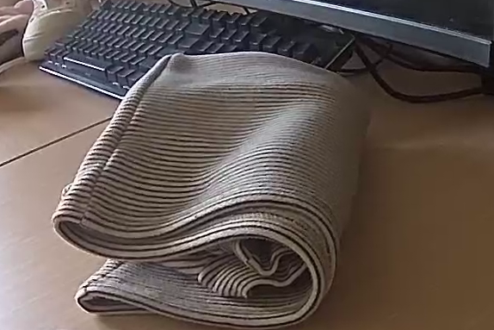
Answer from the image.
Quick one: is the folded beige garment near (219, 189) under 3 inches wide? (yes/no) no
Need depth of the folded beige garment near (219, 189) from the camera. 12.7 inches
